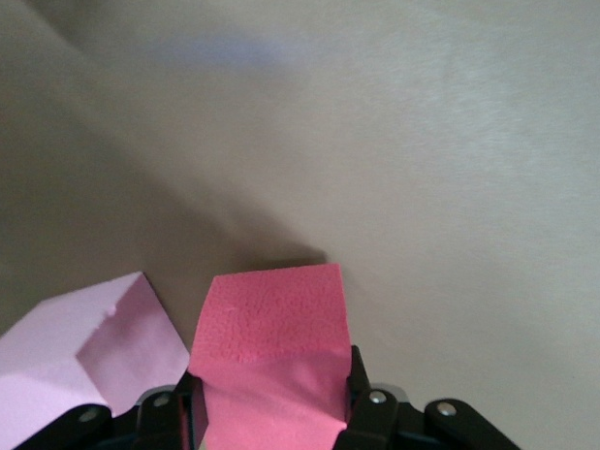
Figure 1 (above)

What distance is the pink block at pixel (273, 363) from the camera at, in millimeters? 135 mm
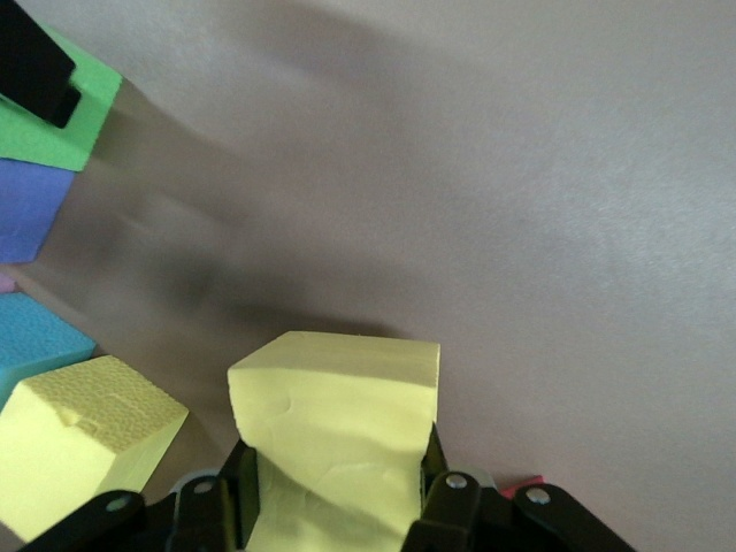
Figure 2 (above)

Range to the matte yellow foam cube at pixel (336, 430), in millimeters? 130 mm
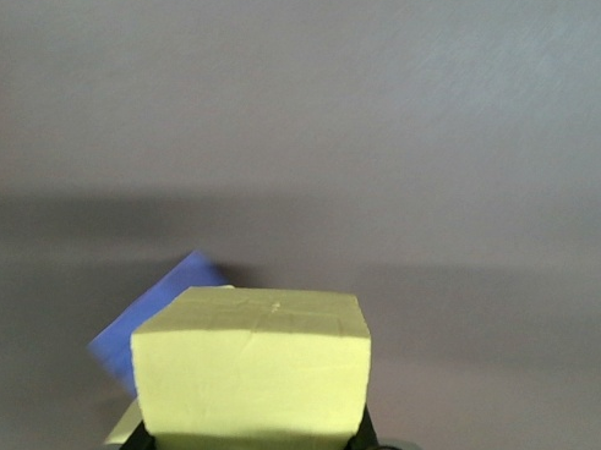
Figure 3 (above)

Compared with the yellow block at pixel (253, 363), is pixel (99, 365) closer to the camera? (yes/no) no
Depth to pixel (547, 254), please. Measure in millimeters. 287 mm
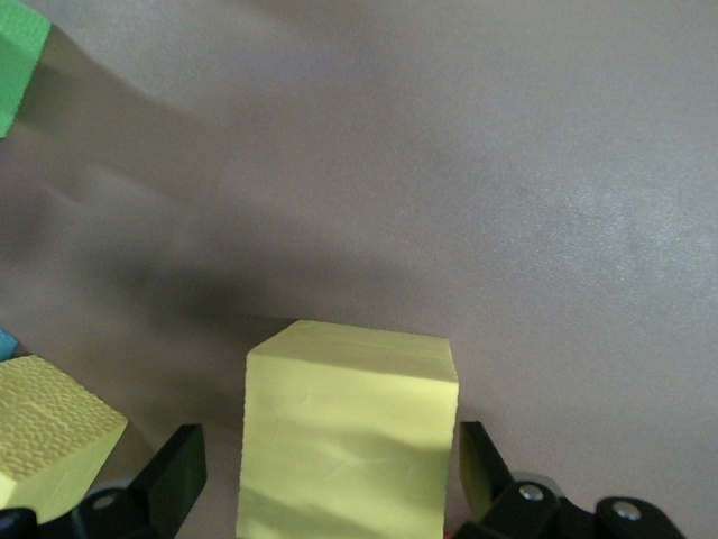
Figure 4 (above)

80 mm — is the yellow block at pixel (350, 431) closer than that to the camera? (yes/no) no
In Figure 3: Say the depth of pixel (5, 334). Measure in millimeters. 319 mm
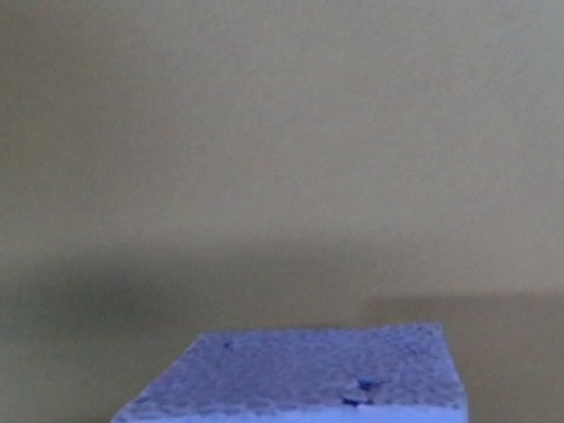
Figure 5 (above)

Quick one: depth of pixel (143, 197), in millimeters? 243 mm
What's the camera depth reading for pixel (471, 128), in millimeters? 209 mm
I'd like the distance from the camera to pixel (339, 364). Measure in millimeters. 137 mm
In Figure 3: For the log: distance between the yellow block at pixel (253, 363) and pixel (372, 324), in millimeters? 193 mm
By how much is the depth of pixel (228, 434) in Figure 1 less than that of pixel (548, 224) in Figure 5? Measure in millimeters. 61 mm
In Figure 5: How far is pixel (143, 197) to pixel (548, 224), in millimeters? 134 mm
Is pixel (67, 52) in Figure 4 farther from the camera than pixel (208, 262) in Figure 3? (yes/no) no
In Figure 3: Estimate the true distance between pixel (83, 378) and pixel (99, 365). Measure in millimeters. 17 mm
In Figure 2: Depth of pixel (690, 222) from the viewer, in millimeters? 198 mm
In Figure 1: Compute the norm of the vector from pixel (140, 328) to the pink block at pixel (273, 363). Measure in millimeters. 75 mm
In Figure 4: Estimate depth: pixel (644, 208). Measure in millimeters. 166 mm
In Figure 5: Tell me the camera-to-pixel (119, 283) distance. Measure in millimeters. 252 mm
